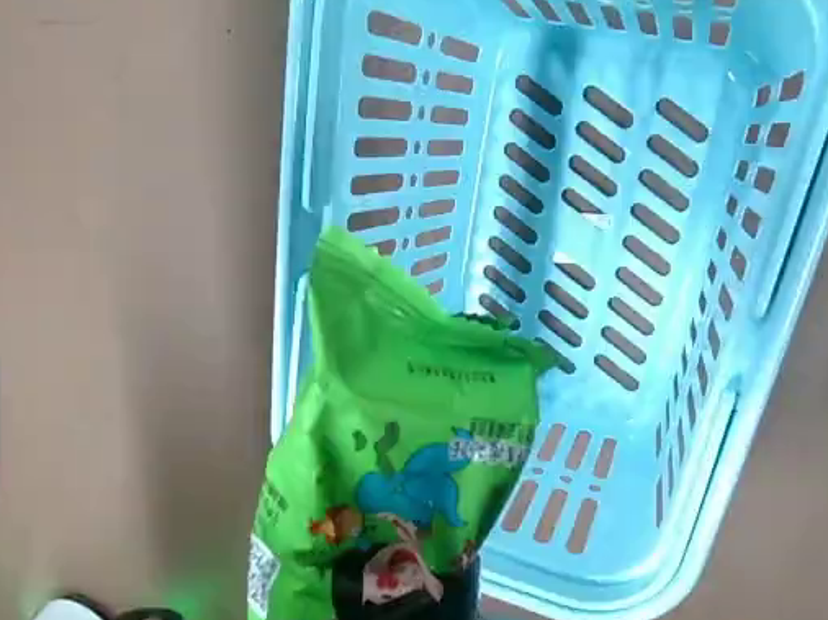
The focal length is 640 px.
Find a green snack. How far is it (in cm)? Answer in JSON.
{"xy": [396, 458], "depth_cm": 12.7}
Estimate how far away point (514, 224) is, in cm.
45.1
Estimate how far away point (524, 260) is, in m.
0.457
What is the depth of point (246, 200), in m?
0.523
